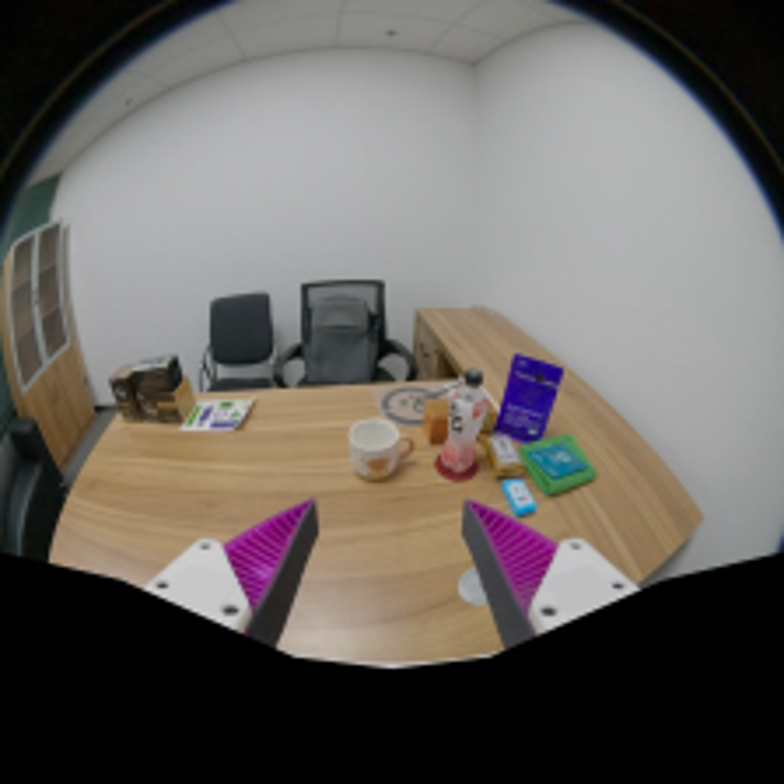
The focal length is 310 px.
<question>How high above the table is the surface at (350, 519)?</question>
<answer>It's 0.00 metres up.</answer>
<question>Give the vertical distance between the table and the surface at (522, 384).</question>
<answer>Its height is 0.13 metres.</answer>
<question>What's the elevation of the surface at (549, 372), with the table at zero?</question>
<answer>Its height is 0.17 metres.</answer>
